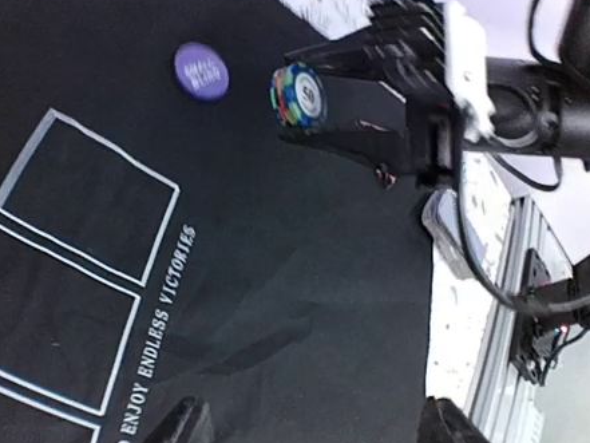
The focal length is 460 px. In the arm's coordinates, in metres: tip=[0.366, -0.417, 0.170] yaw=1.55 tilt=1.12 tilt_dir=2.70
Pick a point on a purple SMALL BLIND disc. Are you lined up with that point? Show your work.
Purple SMALL BLIND disc: at (201, 70)
Where the gripper would land if lowered straight down: (112, 408)
Offset right in the picture: about 0.020 m
Offset up in the picture: about 0.239 m
Picture right, in the arm's axes = (cos(yaw), sin(yaw)) = (cos(1.55), sin(1.55)) = (0.021, 1.000)
Picture up, in the arm's axes = (-sin(yaw), cos(yaw)) = (-1.000, 0.021)
Move = offset right * picture right + offset up * picture up = 0.020 * (0.021, 1.000) + 0.239 * (-1.000, 0.021) = (-0.239, 0.025) m
Goal = tip + move = (0.366, -0.417) + (-0.239, 0.025) = (0.127, -0.392) m
Distance to move = sqrt((-0.239)^2 + 0.025^2) = 0.240 m
Lined up (within 0.02 m)? 0.240 >= 0.02, so no
